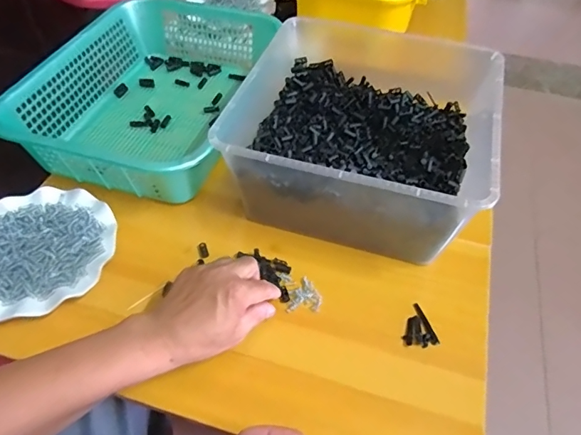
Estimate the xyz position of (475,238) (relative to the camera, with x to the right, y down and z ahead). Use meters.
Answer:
(0.233, 0.027, 0.574)

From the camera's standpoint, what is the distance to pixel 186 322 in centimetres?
41.7

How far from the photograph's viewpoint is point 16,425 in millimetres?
347

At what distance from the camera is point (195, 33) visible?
80.4 centimetres

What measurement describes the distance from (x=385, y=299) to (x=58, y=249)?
38.1 cm

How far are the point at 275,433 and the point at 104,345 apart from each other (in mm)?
166

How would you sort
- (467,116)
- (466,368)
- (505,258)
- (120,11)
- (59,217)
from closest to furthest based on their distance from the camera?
(466,368) → (59,217) → (467,116) → (120,11) → (505,258)

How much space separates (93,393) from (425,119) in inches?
20.70

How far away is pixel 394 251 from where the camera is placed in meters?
0.541

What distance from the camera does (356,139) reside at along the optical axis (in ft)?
2.098

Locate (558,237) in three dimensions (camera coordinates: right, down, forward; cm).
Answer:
(73.2, 5.3, 124.1)

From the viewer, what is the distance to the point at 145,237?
575mm

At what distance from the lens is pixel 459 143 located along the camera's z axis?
0.597 metres

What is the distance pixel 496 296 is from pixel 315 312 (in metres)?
0.695

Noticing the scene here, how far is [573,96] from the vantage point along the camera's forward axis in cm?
161.8

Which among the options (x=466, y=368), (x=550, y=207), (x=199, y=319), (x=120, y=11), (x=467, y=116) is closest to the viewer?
(x=199, y=319)

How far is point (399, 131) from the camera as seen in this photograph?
0.637 m

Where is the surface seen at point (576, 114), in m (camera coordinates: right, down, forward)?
(0.939, -0.338, 1.493)

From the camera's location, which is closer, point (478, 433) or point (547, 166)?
point (478, 433)

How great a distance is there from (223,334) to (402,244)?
0.231 meters

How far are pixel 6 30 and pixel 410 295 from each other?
0.850 metres

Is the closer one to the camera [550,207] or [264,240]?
[264,240]
